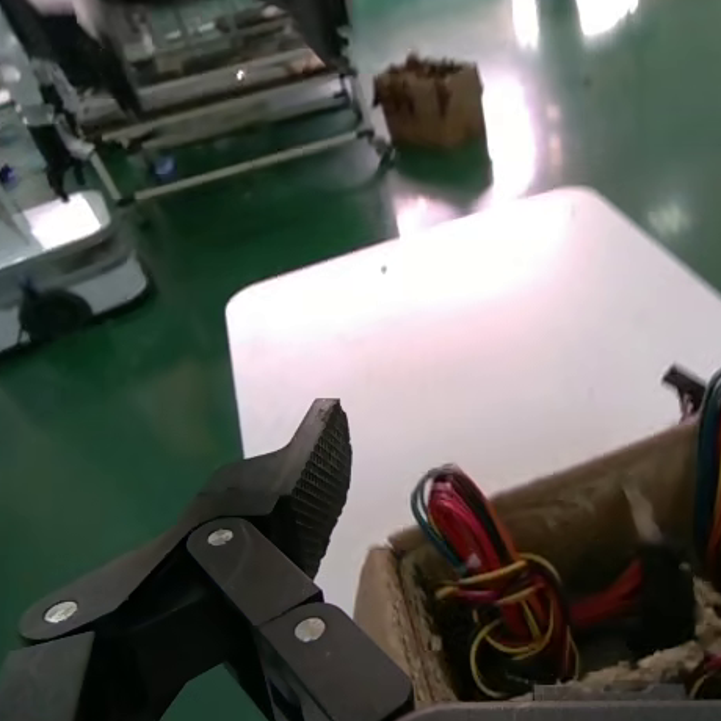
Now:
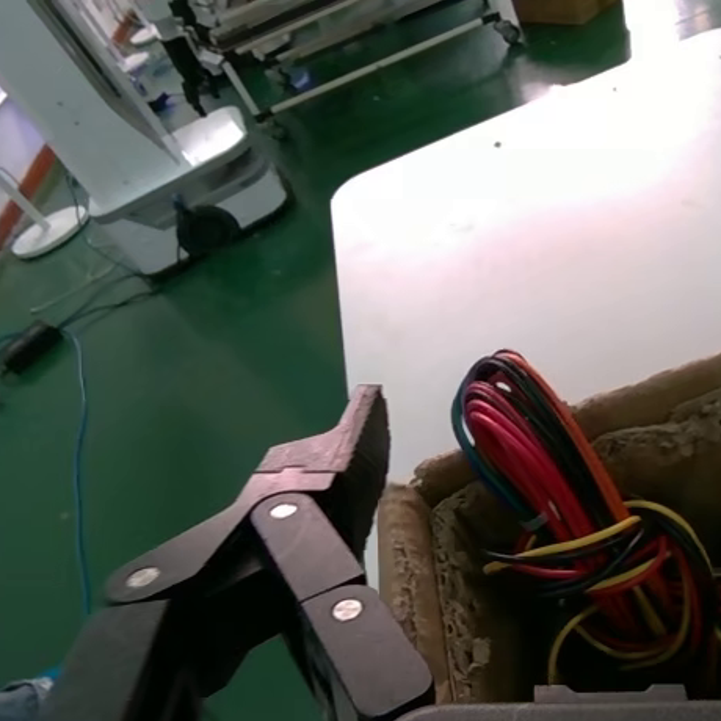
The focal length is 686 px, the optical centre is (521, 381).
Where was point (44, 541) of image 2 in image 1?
out of view
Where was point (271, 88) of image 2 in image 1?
[133, 173]
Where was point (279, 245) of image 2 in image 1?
[135, 334]
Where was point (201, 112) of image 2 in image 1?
[63, 196]
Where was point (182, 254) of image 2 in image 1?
[23, 337]
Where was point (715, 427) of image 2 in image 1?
[568, 509]
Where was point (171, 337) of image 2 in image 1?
[2, 424]
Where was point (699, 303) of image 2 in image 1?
[553, 416]
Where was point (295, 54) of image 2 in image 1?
[162, 143]
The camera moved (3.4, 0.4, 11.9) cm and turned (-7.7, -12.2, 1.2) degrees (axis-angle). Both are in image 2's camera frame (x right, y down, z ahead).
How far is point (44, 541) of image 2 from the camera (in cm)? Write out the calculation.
In image 1: out of view, so can't triangulate
Depth by eye ≈ 173.8 cm
